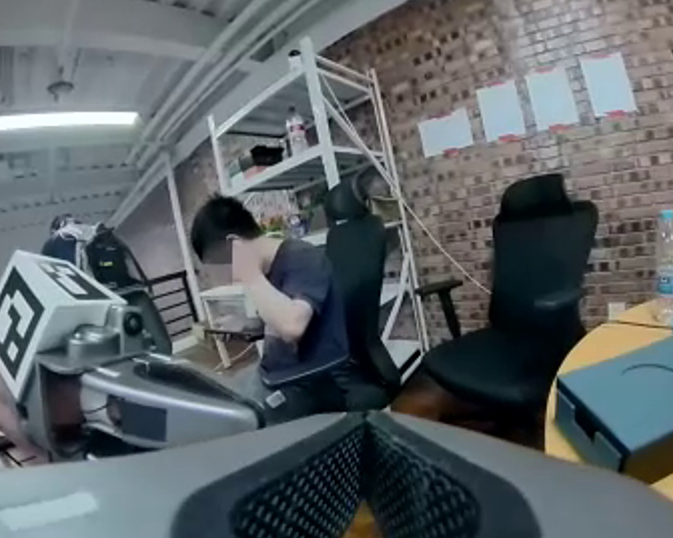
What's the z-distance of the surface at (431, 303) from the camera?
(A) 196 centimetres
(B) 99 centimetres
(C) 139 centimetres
(A)
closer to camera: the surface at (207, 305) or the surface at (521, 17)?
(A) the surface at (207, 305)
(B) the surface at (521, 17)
(B)
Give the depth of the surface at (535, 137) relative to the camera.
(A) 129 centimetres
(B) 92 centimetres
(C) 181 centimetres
(A)
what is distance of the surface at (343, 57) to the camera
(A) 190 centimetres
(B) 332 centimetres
(A)
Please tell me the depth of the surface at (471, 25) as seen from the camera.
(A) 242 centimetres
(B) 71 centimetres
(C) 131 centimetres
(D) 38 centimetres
(C)
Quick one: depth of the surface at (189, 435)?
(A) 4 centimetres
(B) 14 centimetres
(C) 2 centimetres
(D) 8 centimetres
(B)
